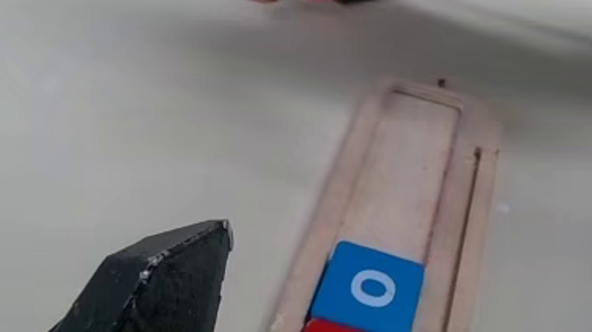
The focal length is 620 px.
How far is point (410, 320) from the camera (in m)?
0.191
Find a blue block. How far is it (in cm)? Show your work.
Location: (367, 291)
Edges: (323, 277), (417, 304)
Size in the image = sqrt((417 - 323)^2 + (304 - 277)^2) = 98 px
Real size ≈ 3.1 cm
Depth = focal length * real size / size in the image = 620 * 3.1 / 98 = 19.6 cm
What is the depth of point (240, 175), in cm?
22.5
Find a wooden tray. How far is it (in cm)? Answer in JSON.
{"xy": [413, 173], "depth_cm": 23.8}
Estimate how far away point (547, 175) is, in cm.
25.5
